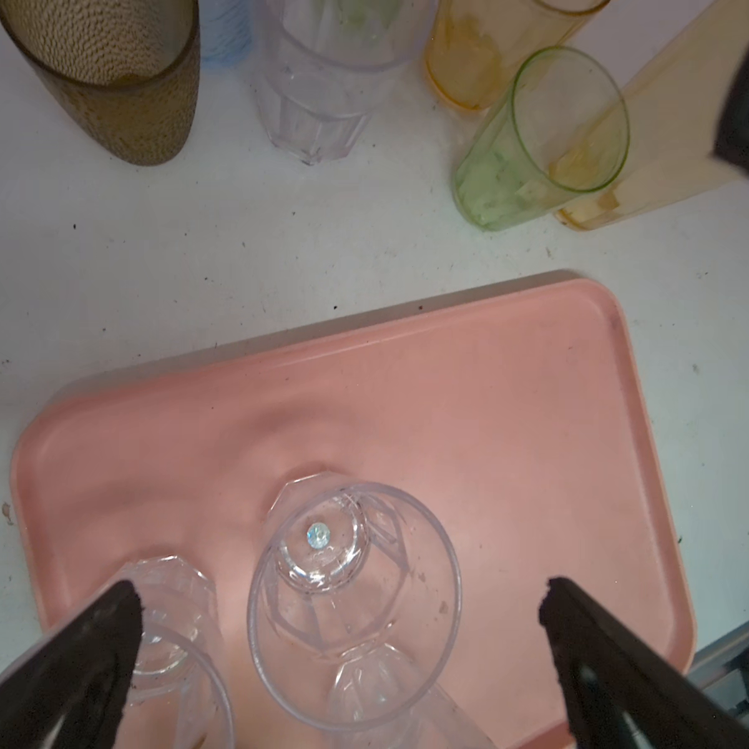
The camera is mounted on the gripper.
### How far in the gripper's pointing direction does the salmon-pink rectangular tray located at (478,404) lie beyond the fingertips (meters)?
around 0.174 metres

### Is the salmon-pink rectangular tray right of the gripper or left of it?
right

